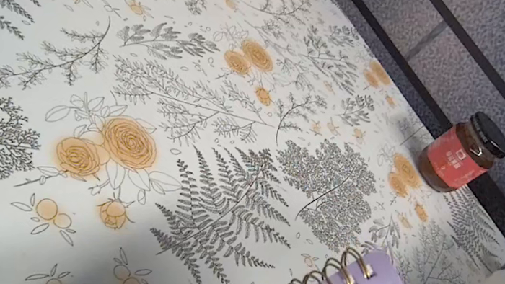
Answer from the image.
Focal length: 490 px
the small red jar how wide
Measure in mm.
=> 59
Estimate how far from the lens the small red jar is. Measure in mm.
=> 552
